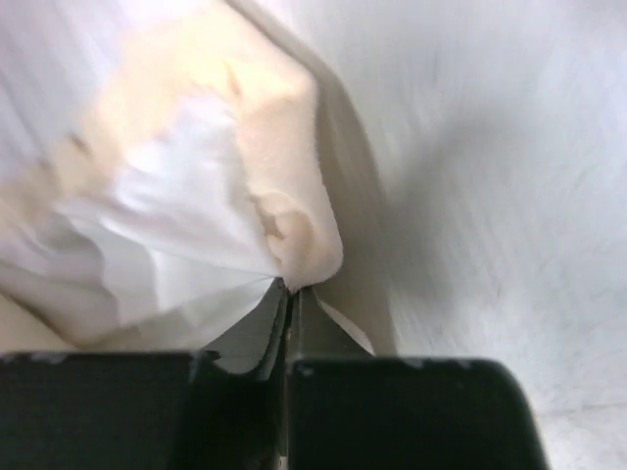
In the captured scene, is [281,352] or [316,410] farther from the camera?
[281,352]

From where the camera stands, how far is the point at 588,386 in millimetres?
131

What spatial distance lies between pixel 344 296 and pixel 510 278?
65 millimetres

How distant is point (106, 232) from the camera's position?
0.594 ft

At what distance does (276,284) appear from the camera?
0.130 meters

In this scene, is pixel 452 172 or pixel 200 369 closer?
pixel 200 369

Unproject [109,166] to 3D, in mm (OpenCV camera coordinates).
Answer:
(-90, -32, 171)

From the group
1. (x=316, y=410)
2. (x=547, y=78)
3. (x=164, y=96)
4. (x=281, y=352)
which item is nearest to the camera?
(x=316, y=410)

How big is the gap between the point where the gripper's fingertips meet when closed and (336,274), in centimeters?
2.0

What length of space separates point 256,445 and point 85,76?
7.61 inches

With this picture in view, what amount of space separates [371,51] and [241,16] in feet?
0.159

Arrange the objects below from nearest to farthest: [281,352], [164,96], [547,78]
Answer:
[281,352], [547,78], [164,96]

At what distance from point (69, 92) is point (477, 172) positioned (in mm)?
195

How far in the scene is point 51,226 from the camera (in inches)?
7.43

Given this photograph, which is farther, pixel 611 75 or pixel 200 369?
pixel 611 75

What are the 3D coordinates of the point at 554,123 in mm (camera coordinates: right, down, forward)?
(70, -33, 110)

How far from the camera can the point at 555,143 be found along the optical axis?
0.112 m

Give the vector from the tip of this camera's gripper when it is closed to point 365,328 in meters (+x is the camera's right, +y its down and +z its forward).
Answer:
(0.028, 0.021, 0.016)

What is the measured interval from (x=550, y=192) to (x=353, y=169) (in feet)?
0.211

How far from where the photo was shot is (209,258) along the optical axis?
161mm

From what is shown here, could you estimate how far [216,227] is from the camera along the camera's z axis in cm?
15.6

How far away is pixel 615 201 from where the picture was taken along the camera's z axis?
0.360 feet

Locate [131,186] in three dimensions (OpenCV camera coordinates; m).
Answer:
(-0.078, -0.023, 0.167)

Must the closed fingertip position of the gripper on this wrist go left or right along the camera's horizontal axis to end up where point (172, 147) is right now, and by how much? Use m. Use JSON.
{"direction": "left", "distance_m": 0.050}

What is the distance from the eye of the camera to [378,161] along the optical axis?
0.451 ft

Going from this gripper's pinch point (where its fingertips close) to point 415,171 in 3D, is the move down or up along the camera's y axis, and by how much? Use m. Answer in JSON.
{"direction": "up", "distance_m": 0.040}

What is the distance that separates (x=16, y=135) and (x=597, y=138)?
26.2 cm
